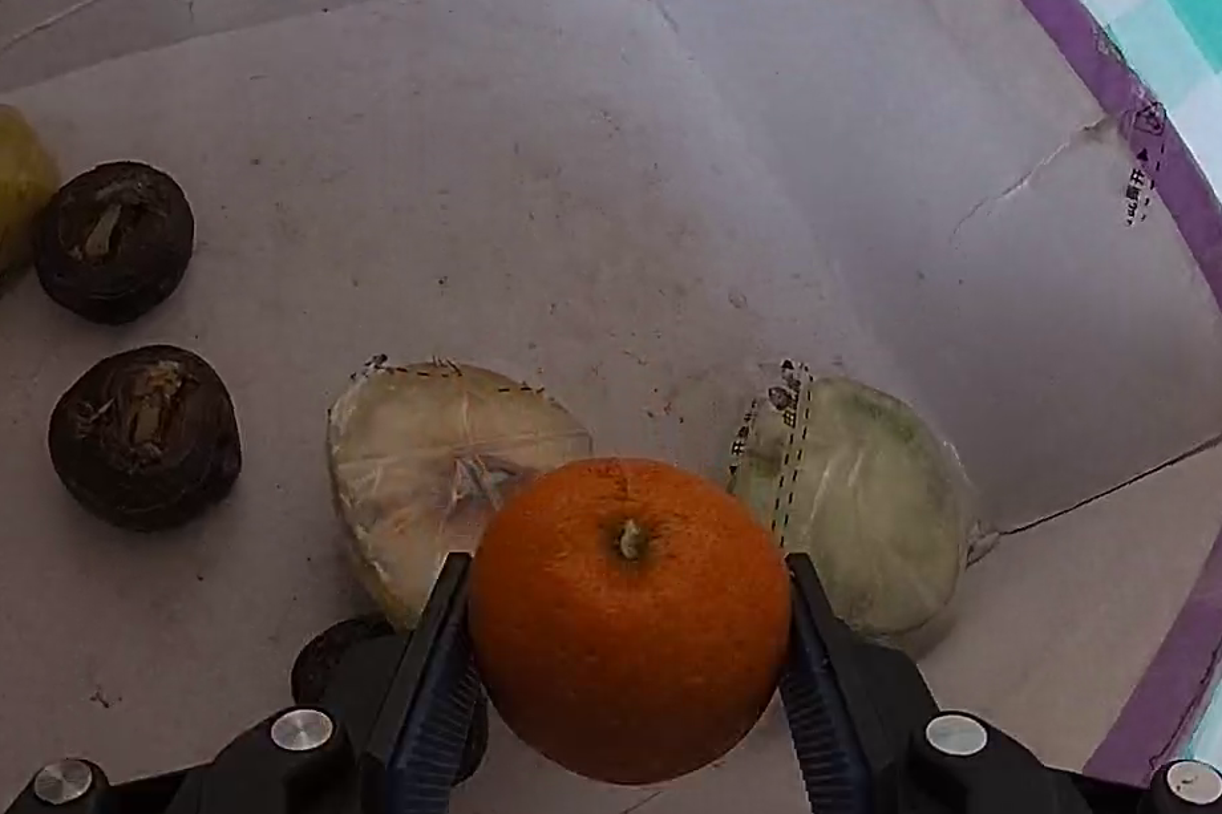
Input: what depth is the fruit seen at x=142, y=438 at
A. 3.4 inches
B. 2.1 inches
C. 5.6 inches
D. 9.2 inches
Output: C
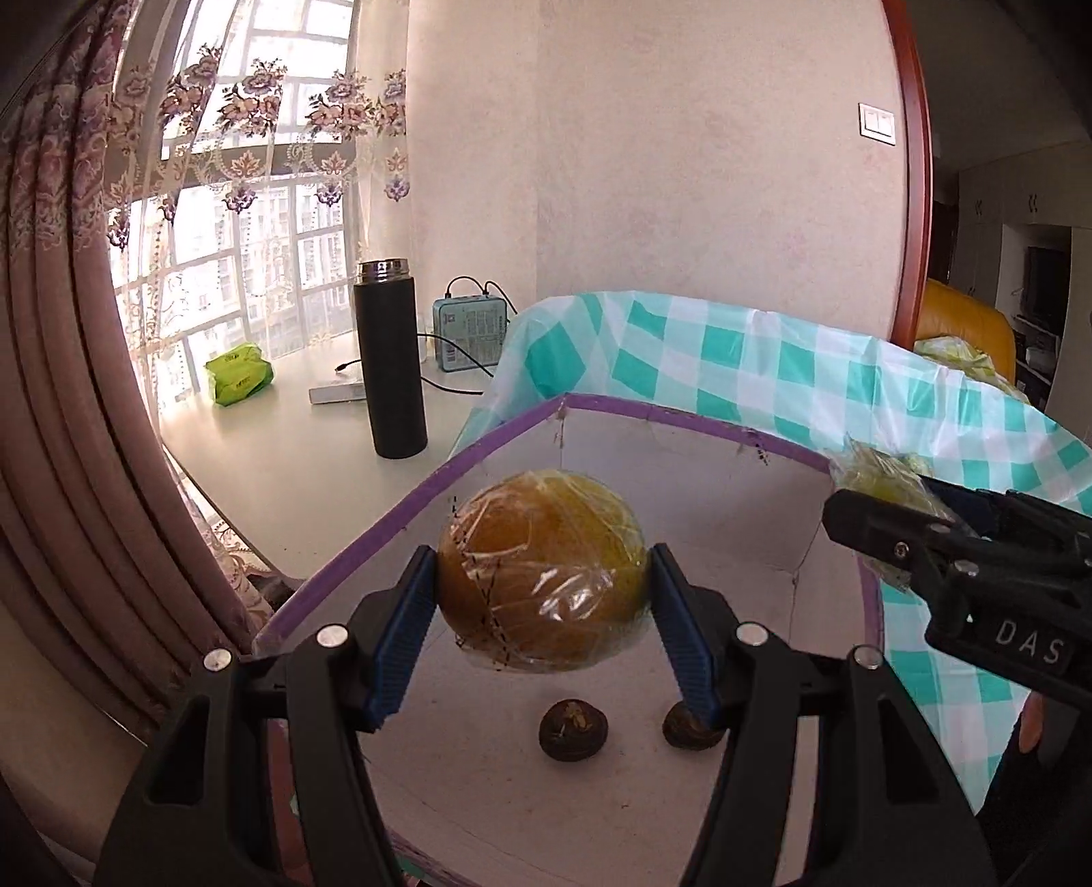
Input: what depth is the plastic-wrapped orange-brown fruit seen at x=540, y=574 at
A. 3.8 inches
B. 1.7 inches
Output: A
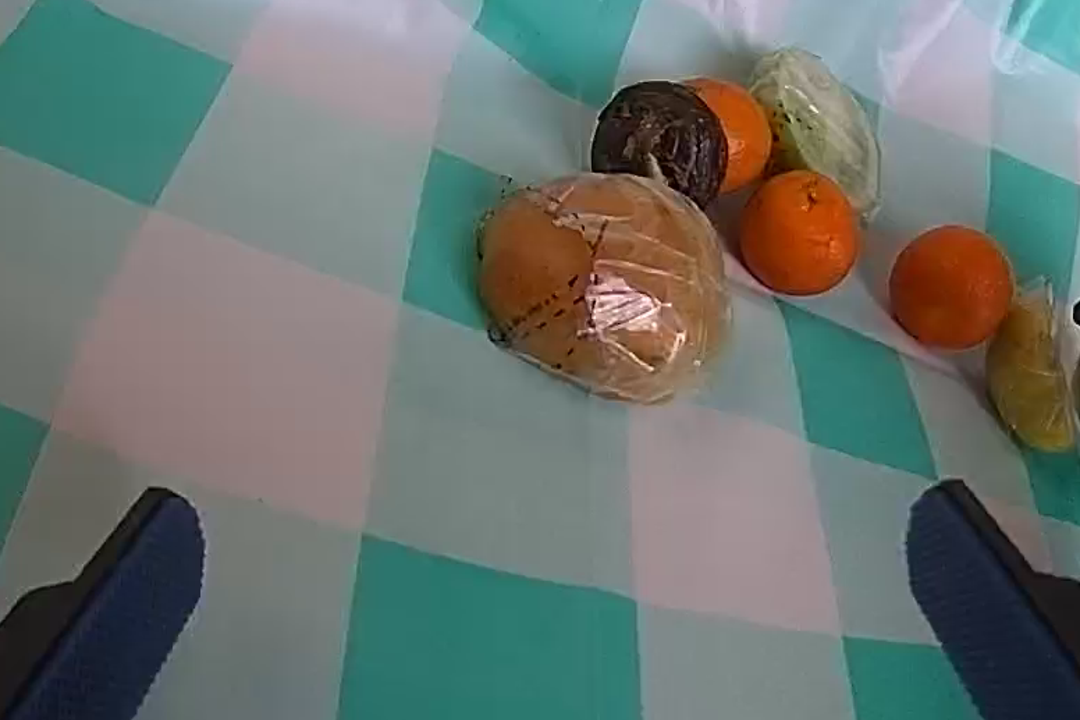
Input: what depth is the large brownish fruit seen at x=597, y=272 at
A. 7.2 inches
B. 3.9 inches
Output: A
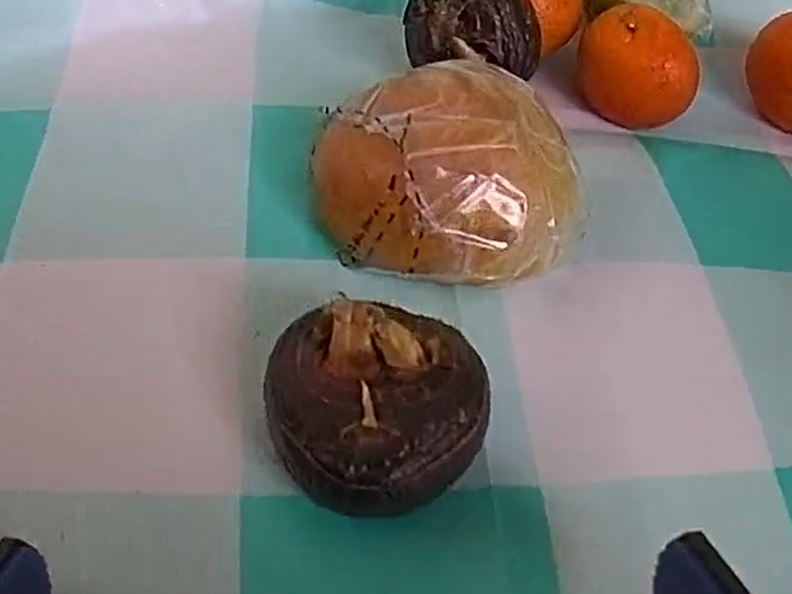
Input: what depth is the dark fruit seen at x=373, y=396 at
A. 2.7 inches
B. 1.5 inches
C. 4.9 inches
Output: C
